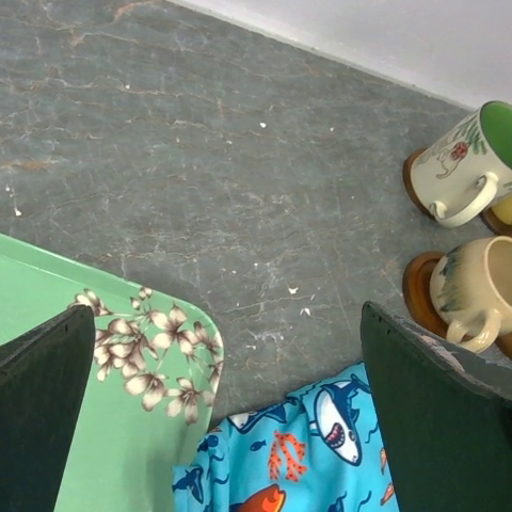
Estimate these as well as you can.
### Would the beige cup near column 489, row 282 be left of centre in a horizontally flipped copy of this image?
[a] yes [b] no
[a]

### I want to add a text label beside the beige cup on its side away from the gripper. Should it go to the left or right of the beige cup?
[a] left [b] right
[b]

